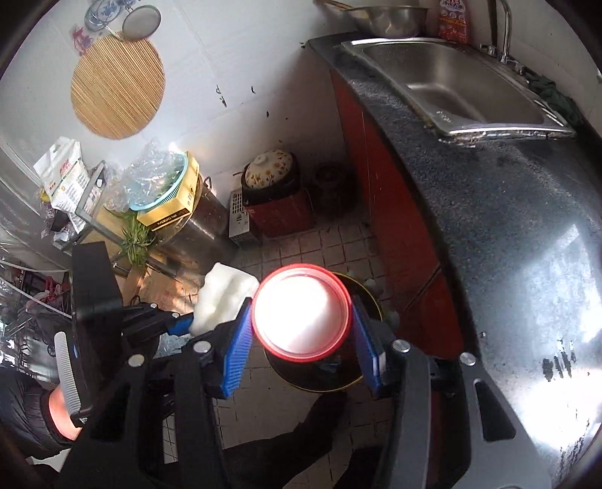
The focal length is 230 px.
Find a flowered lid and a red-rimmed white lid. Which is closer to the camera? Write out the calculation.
Flowered lid: pixel (270, 167), depth ≈ 88.7 cm
Red-rimmed white lid: pixel (301, 306), depth ≈ 11.9 cm
Compare the depths: 11.9 < 88.7
Closer to the camera: red-rimmed white lid
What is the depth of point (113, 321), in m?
0.08
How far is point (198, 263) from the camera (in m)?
1.06
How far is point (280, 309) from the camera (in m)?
0.12
